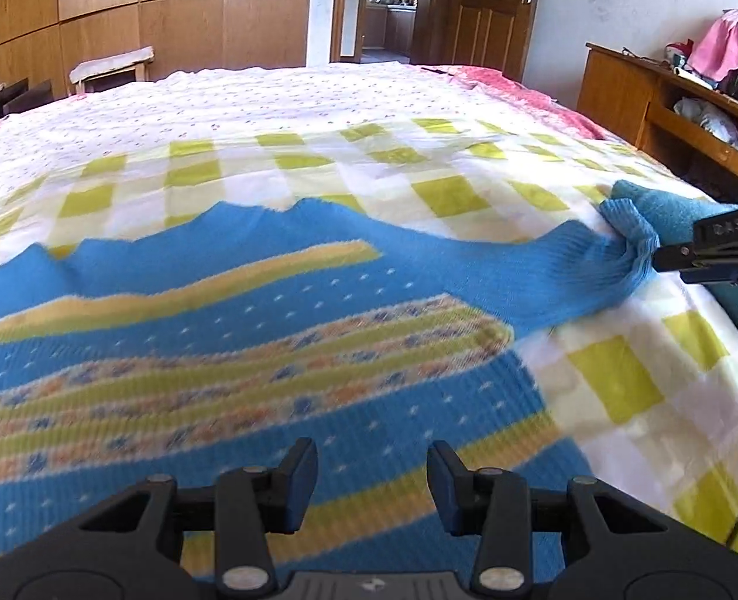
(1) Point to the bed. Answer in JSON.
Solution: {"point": [312, 117]}
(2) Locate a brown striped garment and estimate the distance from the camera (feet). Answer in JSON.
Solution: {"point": null, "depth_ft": null}
